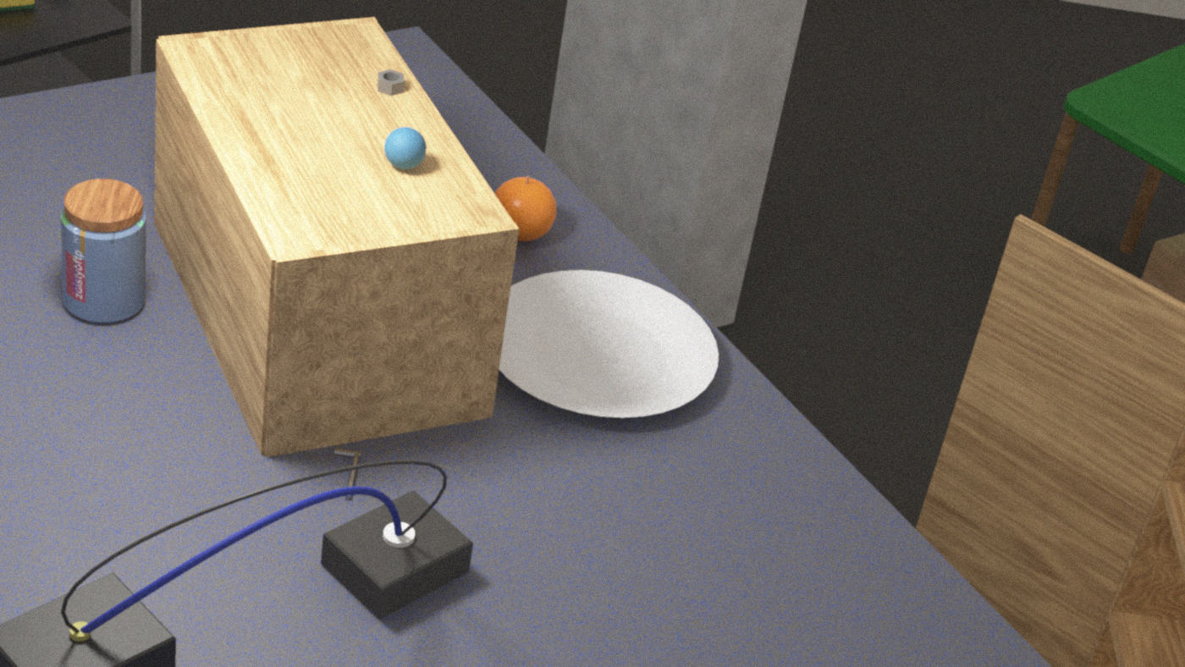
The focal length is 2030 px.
How much does the jar measure along its longest side in feet? Digits only.
0.5
Would the jar go between two walls 0.4ft apart? (Y/N)
Y
Straight-line distance, the ball at [405, 148] to the plate at [605, 344] in feet? Digits only.
1.1
What is the depth value of the plate in feet? Digits only.
6.9
